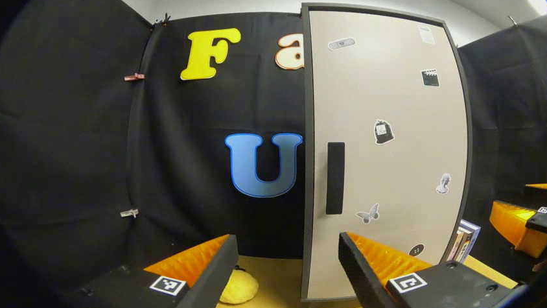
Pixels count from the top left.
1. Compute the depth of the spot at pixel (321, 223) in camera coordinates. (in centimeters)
37.9 cm.
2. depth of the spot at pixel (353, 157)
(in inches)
14.1 in.
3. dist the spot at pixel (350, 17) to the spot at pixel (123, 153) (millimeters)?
1025 mm.
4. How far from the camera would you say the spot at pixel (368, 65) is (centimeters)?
34.3 cm.
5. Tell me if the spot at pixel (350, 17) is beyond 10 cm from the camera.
Yep.
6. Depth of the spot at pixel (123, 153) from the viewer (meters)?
0.774 m.
